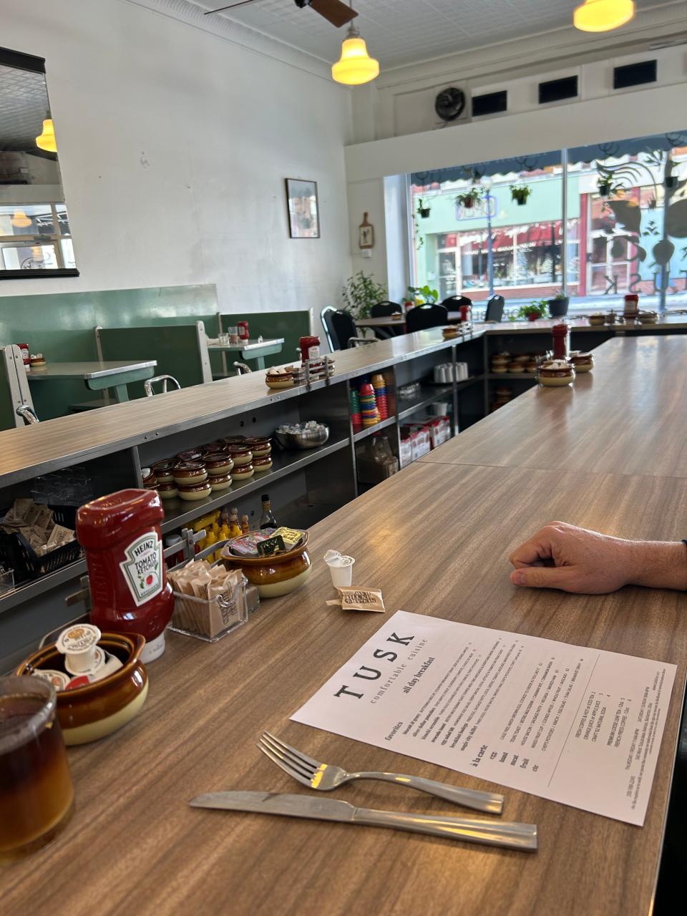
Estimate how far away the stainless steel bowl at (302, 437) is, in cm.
323.6
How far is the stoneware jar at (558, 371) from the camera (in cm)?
295.9
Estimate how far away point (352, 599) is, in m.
1.043
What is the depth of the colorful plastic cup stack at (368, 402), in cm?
370.9
